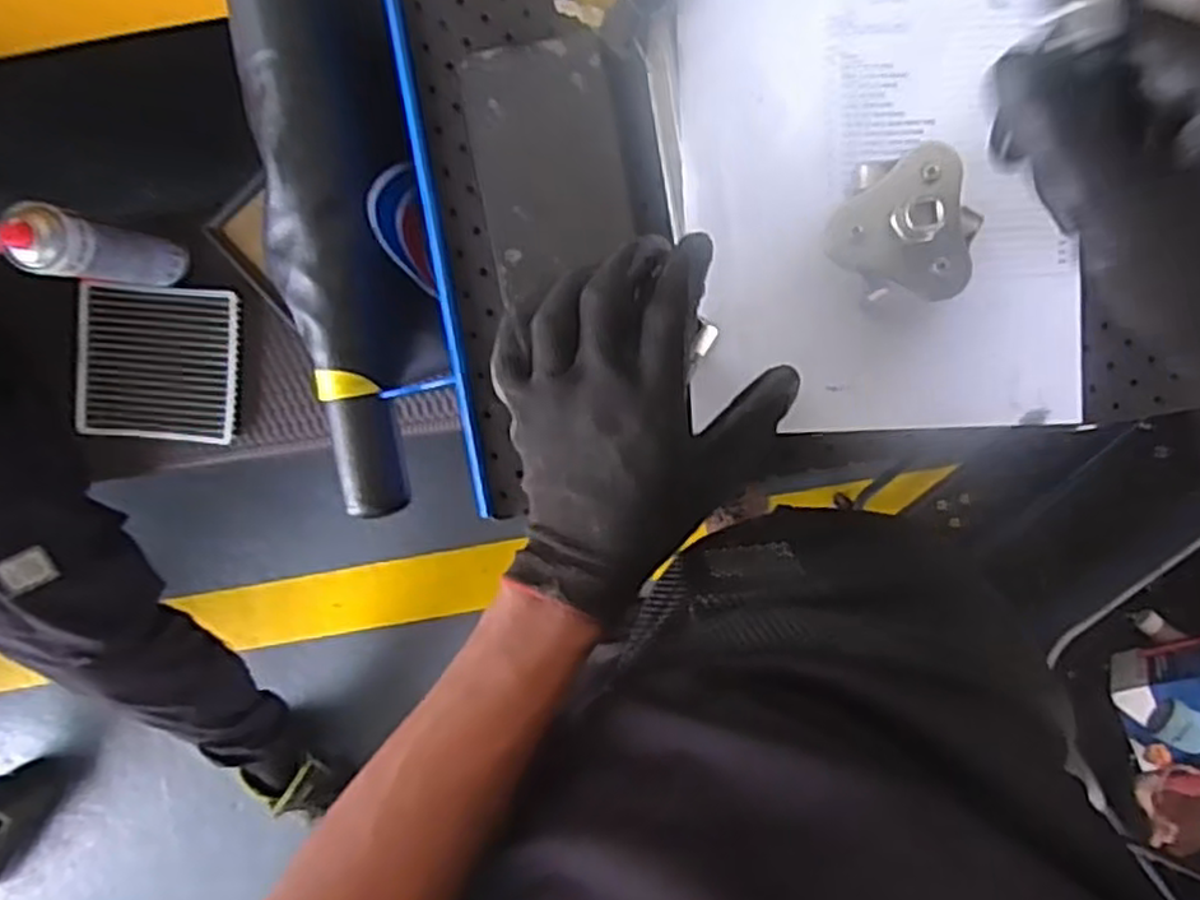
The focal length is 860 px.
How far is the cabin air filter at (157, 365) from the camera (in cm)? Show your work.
Opposite edges: (76, 365), (241, 365)
Real size ~ 19.6 cm
Apparent size = 241 - 76 = 165 px
Distance from the camera = focal length * real size / apparent size = 860 * 19.6 / 165 = 102.2 cm
